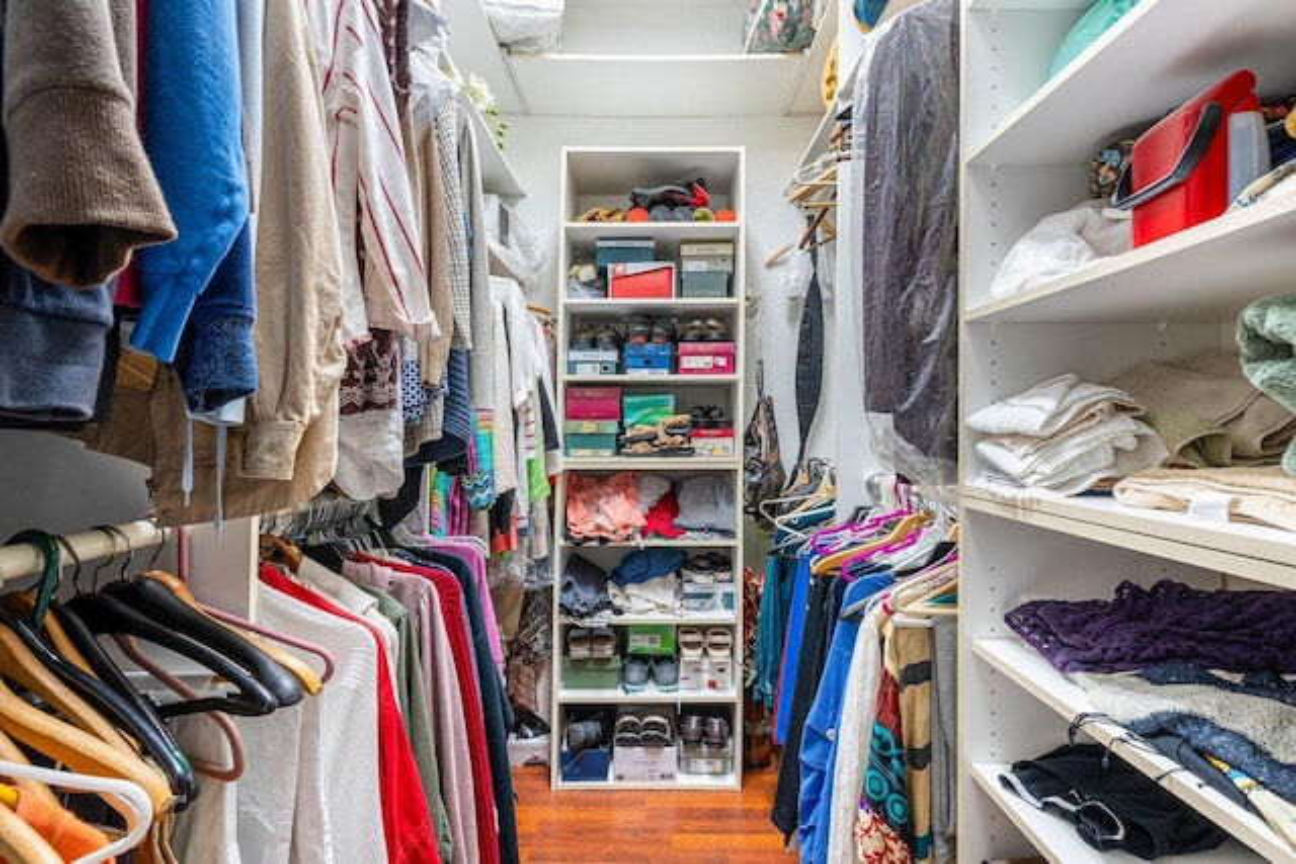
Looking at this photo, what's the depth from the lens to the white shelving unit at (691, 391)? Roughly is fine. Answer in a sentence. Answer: The white shelving unit at (691, 391) lies at roughly 3.27 meters from the camera.
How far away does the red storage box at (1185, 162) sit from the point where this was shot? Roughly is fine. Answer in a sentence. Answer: From the look of it, the red storage box at (1185, 162) is 1.03 meters from the camera.
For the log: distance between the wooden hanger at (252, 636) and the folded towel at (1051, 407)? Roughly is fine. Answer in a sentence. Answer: The distance separating the wooden hanger at (252, 636) and the folded towel at (1051, 407) is roughly 1.15 meters.
